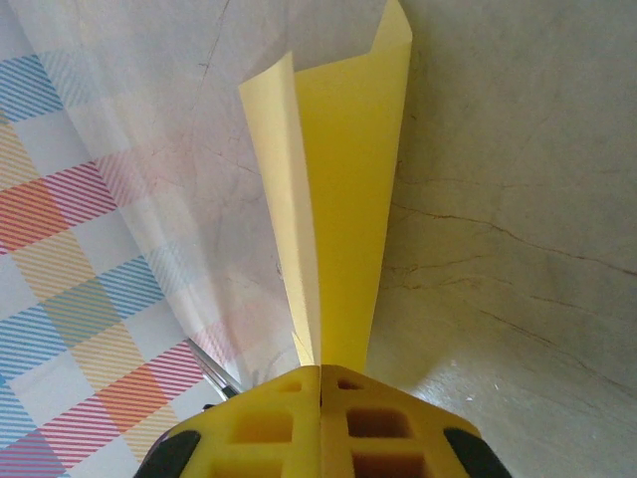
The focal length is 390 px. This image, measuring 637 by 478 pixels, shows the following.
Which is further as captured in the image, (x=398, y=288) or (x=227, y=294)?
(x=227, y=294)

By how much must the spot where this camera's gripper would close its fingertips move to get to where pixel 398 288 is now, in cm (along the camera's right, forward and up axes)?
(2.3, 2.2, 2.1)

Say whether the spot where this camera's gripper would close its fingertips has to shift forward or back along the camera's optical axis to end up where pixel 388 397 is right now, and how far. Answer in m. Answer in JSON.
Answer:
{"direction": "back", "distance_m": 0.019}

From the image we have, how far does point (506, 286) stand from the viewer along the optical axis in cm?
8.3

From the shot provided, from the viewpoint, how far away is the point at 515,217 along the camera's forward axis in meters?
0.07

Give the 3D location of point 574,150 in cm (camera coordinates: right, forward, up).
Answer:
(4.1, 6.1, 1.4)

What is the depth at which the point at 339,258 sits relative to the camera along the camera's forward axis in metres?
0.10

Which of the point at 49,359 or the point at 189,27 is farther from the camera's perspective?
the point at 49,359

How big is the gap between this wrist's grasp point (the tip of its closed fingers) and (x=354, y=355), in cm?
3.3

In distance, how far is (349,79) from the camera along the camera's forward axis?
0.253 feet

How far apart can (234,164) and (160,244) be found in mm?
296

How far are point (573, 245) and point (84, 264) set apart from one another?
0.70 m

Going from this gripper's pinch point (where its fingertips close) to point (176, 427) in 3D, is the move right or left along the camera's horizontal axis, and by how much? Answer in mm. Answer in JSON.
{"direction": "left", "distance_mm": 25}

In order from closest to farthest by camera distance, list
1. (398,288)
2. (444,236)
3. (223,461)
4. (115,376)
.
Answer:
(223,461) → (444,236) → (398,288) → (115,376)

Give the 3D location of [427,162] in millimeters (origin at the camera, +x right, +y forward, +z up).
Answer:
(25, 85, 17)

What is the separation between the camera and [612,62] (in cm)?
5.2

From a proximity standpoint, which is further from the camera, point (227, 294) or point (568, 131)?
point (227, 294)

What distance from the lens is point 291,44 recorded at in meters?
0.10

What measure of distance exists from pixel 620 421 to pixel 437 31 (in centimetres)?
8.3

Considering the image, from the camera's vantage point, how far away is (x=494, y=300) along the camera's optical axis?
0.288 ft

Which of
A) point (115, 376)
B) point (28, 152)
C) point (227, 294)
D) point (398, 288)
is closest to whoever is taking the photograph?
point (398, 288)

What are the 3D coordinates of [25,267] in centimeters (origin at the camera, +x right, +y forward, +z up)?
(-44.1, 59.1, -4.1)

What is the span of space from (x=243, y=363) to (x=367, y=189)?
12.13 inches

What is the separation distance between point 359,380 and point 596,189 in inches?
2.17

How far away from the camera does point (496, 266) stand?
0.08m

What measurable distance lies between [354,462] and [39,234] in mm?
694

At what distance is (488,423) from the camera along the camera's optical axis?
110mm
